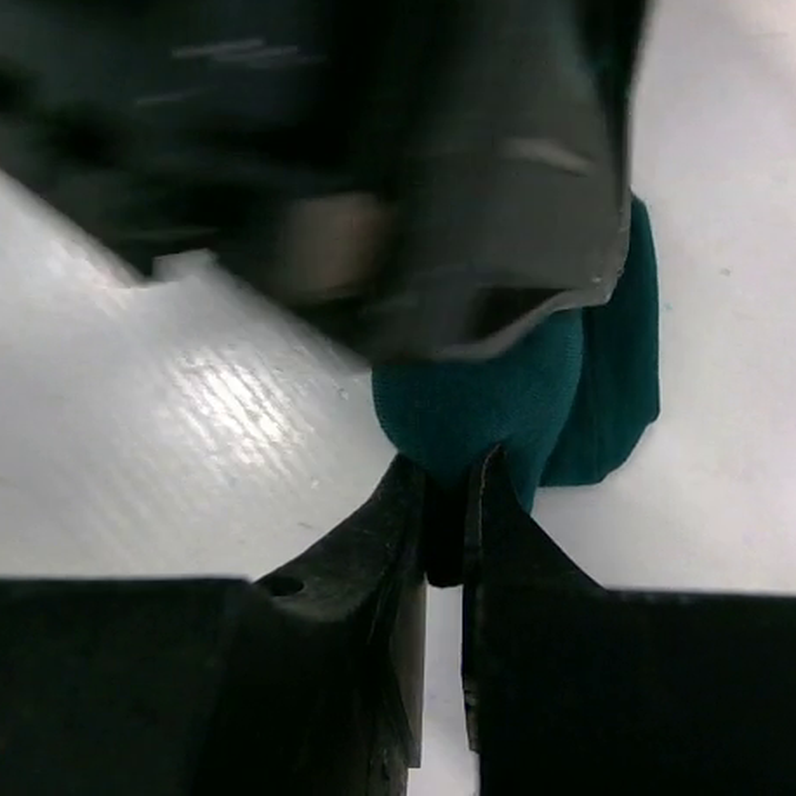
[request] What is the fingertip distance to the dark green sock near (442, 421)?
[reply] approximately 0.028 m
